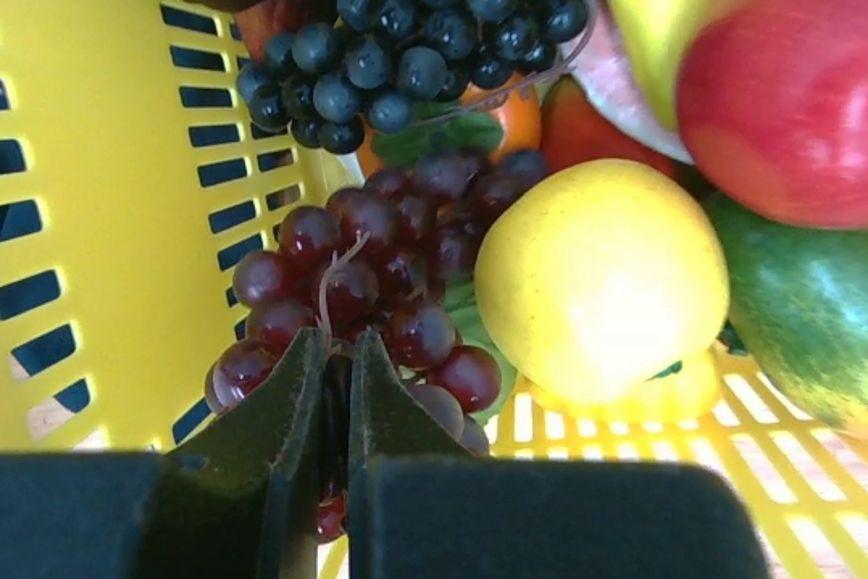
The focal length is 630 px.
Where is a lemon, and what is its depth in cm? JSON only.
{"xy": [602, 278], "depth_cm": 18.9}
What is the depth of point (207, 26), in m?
0.257
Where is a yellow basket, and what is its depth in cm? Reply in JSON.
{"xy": [104, 63], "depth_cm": 19.2}
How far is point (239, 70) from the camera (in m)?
0.278
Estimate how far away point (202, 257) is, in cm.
22.9
